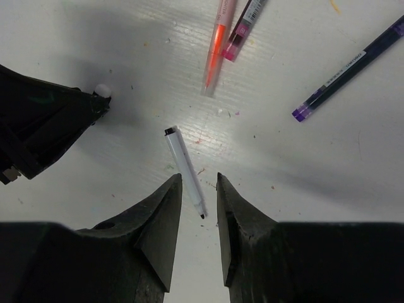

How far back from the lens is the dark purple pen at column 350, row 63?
That's 6.3 inches.

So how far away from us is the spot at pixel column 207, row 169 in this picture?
About 8.6 inches.

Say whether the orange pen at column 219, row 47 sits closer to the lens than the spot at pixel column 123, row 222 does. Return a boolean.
False

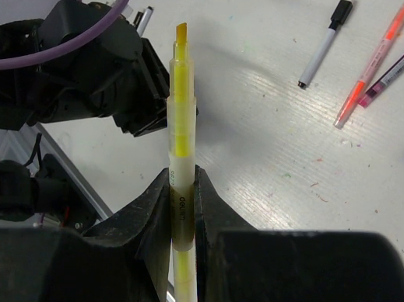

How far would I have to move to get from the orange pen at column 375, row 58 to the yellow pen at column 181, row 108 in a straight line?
It comes to 11.6 inches.

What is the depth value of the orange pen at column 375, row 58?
About 12.4 inches.

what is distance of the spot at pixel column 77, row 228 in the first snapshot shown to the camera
Estimated at 11.6 inches.

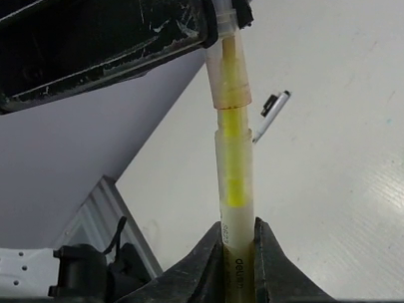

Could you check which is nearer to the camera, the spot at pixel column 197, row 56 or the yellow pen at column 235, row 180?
Going with the yellow pen at column 235, row 180.

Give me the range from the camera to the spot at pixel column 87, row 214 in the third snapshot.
The camera is 31.4 inches from the spot at pixel column 87, row 214 in the third snapshot.

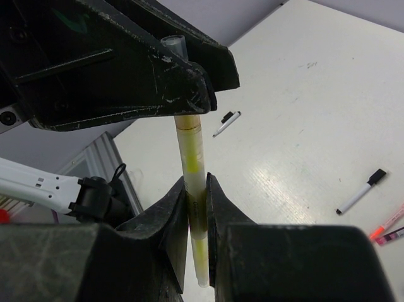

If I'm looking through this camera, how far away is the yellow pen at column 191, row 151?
Around 4.3 inches.

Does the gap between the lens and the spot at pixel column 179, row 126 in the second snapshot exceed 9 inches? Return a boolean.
False

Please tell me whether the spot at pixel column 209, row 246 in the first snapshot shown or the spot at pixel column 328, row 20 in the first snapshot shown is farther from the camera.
My answer is the spot at pixel column 209, row 246 in the first snapshot shown.

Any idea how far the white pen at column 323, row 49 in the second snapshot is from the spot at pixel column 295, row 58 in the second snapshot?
It comes to 1.3 inches.

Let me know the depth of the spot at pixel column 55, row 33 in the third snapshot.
It's 5.1 inches away.

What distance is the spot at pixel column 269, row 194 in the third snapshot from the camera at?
Roughly 20.0 inches.

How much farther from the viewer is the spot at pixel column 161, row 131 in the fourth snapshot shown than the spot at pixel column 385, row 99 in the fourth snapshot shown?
The spot at pixel column 161, row 131 in the fourth snapshot shown is 8.0 inches farther back.

